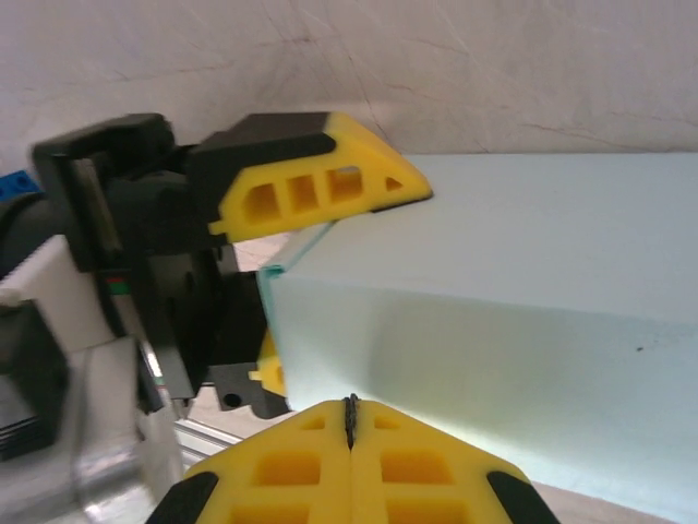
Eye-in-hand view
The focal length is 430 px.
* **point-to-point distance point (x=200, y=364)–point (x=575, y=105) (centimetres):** 16
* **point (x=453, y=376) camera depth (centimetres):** 9
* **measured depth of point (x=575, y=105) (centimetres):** 15
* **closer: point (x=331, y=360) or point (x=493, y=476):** point (x=493, y=476)
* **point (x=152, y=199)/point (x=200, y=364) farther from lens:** point (x=200, y=364)
